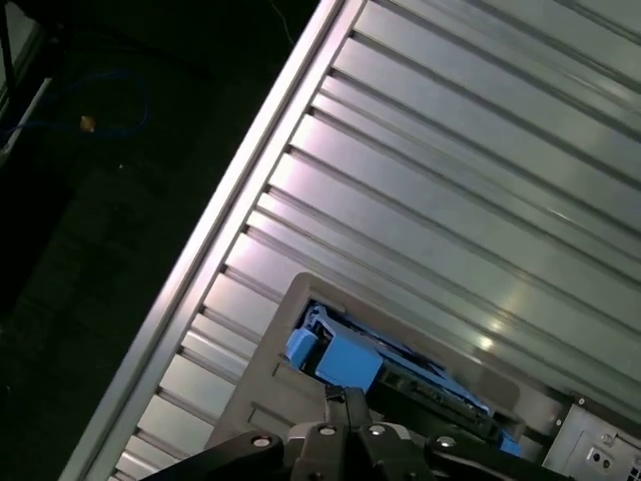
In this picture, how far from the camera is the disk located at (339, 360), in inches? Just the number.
7.3
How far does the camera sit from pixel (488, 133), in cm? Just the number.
35.0
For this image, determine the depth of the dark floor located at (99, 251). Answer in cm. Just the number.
111.3
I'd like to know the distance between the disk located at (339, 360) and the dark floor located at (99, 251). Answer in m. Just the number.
1.124
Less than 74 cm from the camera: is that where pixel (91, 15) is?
no
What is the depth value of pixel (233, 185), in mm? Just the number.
346
